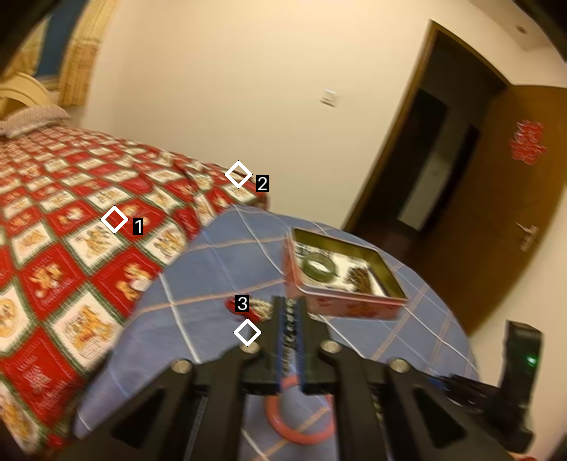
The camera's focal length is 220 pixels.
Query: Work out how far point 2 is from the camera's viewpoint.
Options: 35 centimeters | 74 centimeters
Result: 74 centimeters
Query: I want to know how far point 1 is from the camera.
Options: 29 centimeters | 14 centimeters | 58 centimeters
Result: 29 centimeters
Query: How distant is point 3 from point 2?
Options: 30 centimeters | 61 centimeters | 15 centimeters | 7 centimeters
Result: 61 centimeters
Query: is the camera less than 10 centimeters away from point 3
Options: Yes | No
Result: No
